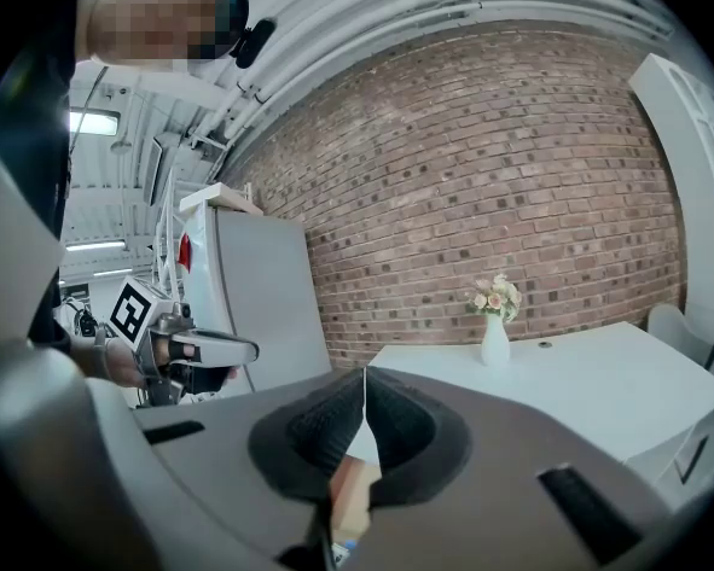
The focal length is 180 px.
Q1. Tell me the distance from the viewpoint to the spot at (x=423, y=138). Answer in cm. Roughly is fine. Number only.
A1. 67

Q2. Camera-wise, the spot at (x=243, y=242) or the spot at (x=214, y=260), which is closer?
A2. spot at (x=214, y=260)

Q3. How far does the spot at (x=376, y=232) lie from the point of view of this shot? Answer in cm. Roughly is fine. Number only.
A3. 86

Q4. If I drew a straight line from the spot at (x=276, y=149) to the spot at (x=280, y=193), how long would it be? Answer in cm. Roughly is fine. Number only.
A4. 41

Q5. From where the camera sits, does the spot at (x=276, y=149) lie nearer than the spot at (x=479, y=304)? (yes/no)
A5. no

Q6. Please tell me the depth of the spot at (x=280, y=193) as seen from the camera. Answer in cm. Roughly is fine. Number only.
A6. 116

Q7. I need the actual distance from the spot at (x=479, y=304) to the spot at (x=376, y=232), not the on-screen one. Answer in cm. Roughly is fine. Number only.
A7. 56

